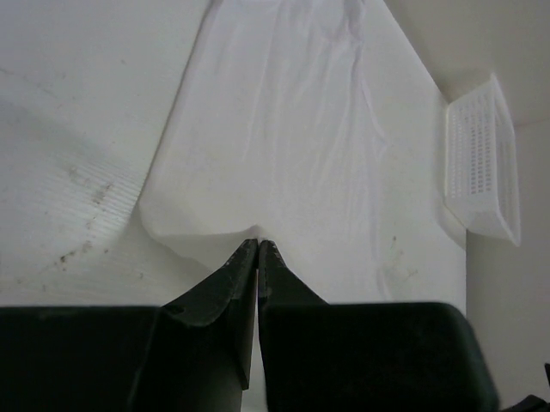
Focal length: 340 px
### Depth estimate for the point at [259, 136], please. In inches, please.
~13.8 in

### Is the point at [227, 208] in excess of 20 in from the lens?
no

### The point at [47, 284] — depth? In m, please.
~0.207 m

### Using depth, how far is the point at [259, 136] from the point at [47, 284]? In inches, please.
~9.0 in

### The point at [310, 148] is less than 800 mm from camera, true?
yes

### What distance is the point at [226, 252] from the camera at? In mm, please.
~307 mm

